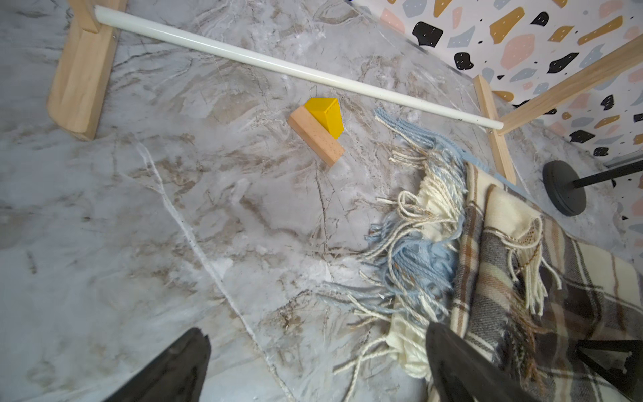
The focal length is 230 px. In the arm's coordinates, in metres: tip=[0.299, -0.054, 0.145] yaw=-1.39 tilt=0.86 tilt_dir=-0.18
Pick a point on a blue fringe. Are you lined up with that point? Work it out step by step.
Blue fringe: pixel (417, 257)
Spot straight below the gripper: (265, 310)
Gap right in the image ≈ 0.165 m
Gap up in the image ≈ 0.049 m
Image right, in the arm's axes = (cos(yaw), sin(yaw)) = (cos(-1.39), sin(-1.39)) = (0.180, -0.984)
Image up, in the arm's axes = (-sin(yaw), cos(yaw)) = (0.984, 0.180)
Move = gap right × image right + gap up × image up = 0.165 × (0.180, -0.984) + 0.049 × (0.984, 0.180) = (0.078, -0.154) m
Target = tip + move = (0.299, -0.054) + (0.078, -0.154) = (0.377, -0.208) m
Length of the move = √(0.078² + (-0.154)²) = 0.173 m
Lined up (within 0.02 m)? 0.173 ≥ 0.02, so no
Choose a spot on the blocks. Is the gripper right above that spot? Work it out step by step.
Blocks: pixel (318, 126)
Spot straight below the gripper: (265, 310)
Gap right in the image ≈ 0.046 m
Gap up in the image ≈ 0.187 m
Image right, in the arm's axes = (cos(yaw), sin(yaw)) = (cos(-1.39), sin(-1.39)) = (0.180, -0.984)
Image up, in the arm's axes = (-sin(yaw), cos(yaw)) = (0.984, 0.180)
Move = gap right × image right + gap up × image up = 0.046 × (0.180, -0.984) + 0.187 × (0.984, 0.180) = (0.192, -0.012) m
Target = tip + move = (0.299, -0.054) + (0.192, -0.012) = (0.491, -0.066) m
Length of the move = √(0.192² + (-0.012)²) = 0.192 m
Lined up (within 0.02 m)? 0.192 ≥ 0.02, so no
